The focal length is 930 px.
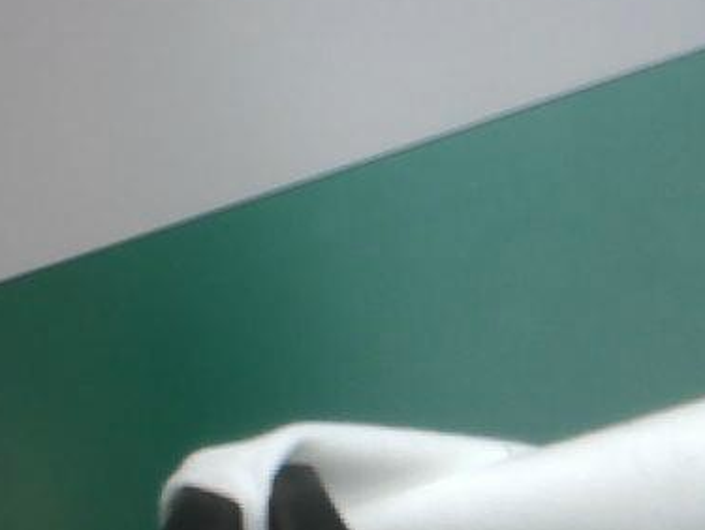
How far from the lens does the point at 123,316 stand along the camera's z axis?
0.536 meters

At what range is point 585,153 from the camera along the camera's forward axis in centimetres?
54.7

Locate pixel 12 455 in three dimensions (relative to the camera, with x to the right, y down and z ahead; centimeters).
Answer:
(-18.7, 10.6, 49.5)

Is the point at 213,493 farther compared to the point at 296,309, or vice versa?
the point at 296,309

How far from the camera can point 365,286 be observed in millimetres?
519

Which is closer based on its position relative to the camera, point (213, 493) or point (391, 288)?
point (213, 493)

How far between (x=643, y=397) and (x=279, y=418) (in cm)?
17.7

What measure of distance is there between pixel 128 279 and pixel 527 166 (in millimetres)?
243

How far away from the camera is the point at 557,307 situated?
49.4 centimetres

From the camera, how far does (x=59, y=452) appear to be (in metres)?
0.492

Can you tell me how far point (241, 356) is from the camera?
0.507 m

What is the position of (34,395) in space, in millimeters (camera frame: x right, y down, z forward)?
(-181, 75, 515)

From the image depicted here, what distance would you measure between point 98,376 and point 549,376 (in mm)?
244

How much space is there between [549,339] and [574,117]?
0.492 ft

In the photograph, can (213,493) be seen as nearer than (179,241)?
Yes

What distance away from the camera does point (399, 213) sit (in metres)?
0.545

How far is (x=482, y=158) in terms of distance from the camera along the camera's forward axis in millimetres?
558

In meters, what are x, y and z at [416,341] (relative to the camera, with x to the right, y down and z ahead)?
(0.033, 0.040, 0.495)

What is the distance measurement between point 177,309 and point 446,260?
15.6cm

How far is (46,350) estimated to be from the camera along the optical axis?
0.532 m

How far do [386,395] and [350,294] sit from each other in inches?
2.62
